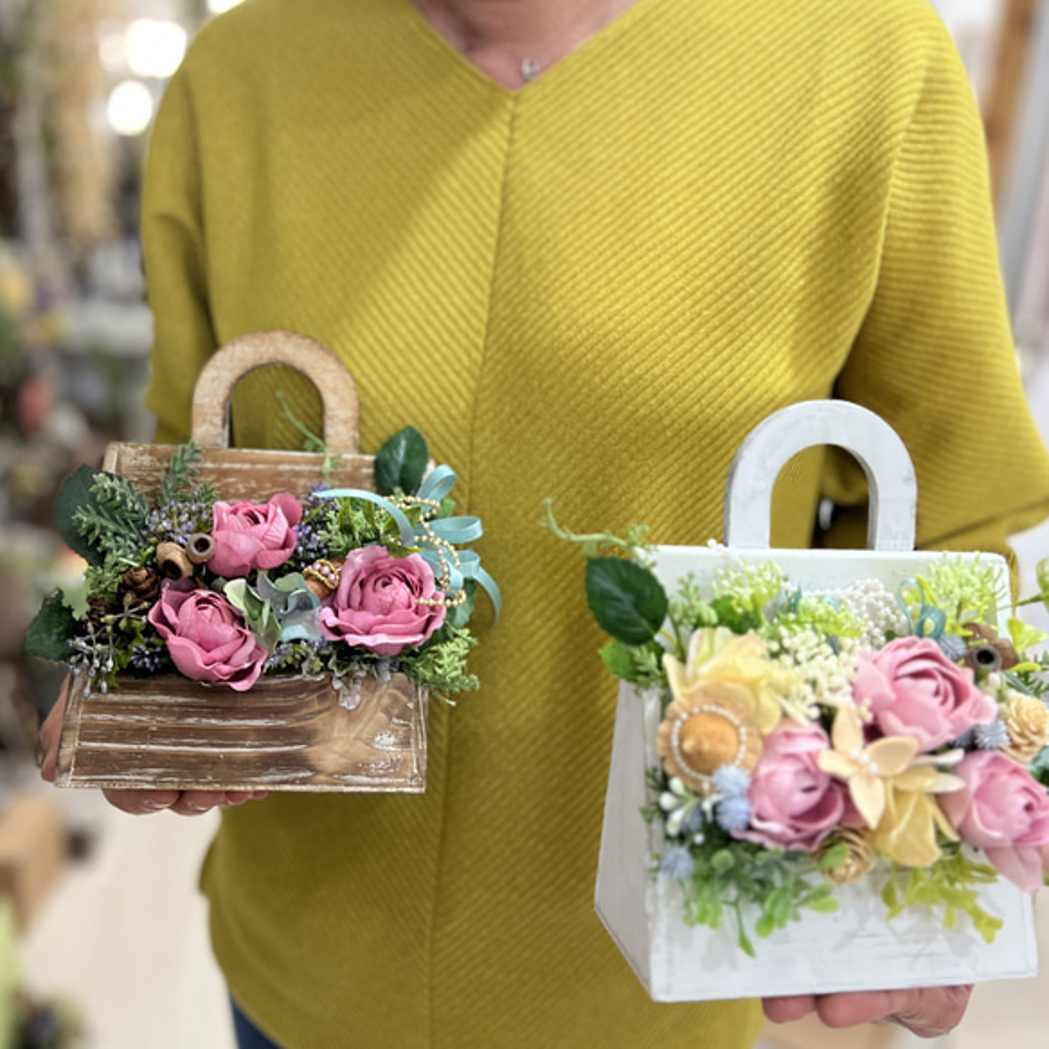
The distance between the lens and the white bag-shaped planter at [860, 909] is 64.8 centimetres.
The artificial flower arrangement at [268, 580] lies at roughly 70.7 centimetres from the camera.
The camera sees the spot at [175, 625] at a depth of 69.3 centimetres.
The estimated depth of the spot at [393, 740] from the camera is 70.2 centimetres.
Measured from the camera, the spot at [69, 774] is 69.2 centimetres away.
